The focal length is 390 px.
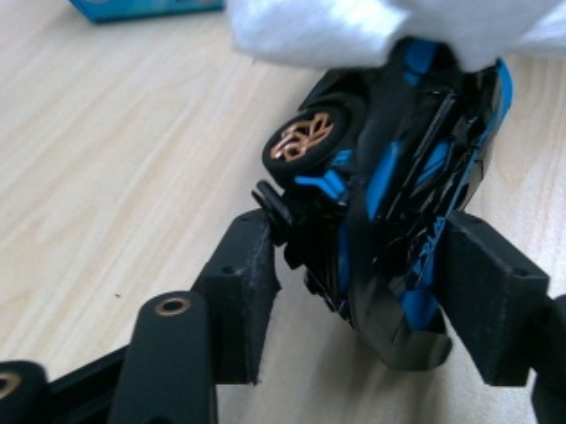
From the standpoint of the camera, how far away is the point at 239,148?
0.184 metres

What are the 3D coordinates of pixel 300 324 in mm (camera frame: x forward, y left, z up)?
(130, -6, -38)

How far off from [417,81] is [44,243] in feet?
0.547

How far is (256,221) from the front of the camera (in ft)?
0.293

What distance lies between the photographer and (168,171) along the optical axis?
0.609ft

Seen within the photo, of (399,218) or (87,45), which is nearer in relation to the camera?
(399,218)

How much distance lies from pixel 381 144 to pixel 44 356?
0.460 ft

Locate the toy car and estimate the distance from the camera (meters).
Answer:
(390,185), 0.080 meters

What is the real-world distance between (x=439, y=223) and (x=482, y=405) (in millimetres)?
58

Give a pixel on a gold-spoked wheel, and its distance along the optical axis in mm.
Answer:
[300,137], 87 mm

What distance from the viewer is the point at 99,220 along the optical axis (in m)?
0.178

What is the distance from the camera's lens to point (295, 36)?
0.266ft

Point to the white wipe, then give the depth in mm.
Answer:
(408,24), 74 mm

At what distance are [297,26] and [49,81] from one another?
231 millimetres

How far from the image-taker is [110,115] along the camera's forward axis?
22.0 centimetres

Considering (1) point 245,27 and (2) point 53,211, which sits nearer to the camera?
(1) point 245,27

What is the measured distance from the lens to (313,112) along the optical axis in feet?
0.297

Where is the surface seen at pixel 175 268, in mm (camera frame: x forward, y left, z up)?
(155, 41, -22)

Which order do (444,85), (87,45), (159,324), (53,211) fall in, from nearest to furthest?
1. (159,324)
2. (444,85)
3. (53,211)
4. (87,45)

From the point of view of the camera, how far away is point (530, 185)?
0.456 ft
